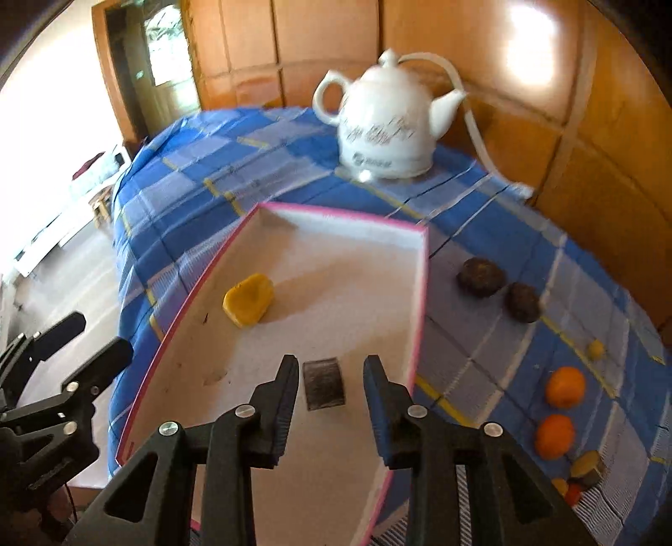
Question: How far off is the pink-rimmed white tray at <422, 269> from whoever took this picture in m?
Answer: 0.206 metres

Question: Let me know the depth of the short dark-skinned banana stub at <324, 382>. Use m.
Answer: 0.155 metres

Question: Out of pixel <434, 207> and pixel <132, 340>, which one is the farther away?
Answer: Pixel <434, 207>

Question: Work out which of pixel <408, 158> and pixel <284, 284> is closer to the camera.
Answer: Pixel <284, 284>

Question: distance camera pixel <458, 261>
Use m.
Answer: 0.249 metres

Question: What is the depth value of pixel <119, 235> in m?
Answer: 0.343 metres

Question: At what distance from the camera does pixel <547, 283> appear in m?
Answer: 0.232 metres

